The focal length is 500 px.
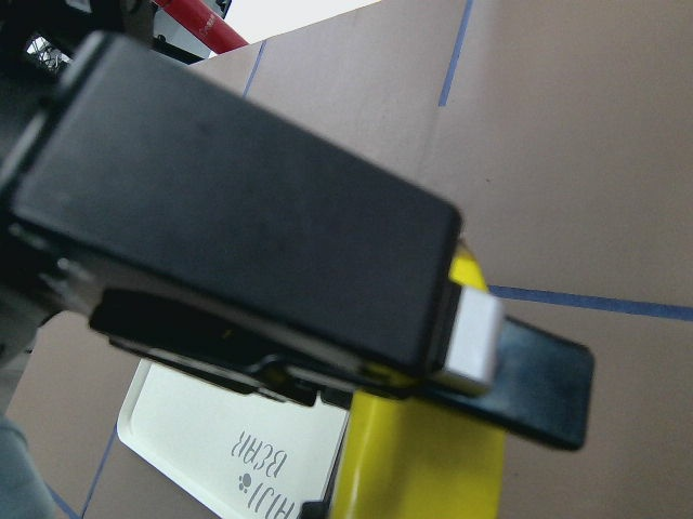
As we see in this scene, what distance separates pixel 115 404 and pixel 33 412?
27.4cm

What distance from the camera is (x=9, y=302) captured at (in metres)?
0.113

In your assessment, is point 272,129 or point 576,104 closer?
point 272,129

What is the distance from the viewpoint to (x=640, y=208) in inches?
15.37

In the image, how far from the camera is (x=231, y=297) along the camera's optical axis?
0.071 meters

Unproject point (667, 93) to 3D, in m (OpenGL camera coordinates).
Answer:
(0.263, 0.135, -0.410)

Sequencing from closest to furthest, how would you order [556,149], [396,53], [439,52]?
[556,149], [439,52], [396,53]

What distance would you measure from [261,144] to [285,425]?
494mm

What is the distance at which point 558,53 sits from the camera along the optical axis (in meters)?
0.490

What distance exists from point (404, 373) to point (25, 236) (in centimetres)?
5.8

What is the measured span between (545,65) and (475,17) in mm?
130

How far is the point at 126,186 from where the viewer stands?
68mm

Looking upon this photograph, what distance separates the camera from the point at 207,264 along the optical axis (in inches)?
2.76

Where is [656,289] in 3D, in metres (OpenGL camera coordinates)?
(0.224, -0.023, -0.363)

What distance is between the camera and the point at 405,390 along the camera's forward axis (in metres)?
0.091

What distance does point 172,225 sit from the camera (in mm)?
69

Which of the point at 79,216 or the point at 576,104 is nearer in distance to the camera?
the point at 79,216

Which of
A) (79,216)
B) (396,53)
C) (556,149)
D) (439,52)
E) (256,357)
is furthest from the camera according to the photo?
(396,53)

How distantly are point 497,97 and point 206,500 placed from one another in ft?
1.741

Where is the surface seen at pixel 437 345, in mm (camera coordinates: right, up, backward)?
(15, -15, -86)

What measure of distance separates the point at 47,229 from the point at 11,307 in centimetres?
6.4

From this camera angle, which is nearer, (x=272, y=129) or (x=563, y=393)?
(x=272, y=129)

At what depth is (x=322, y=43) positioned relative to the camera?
0.759 m
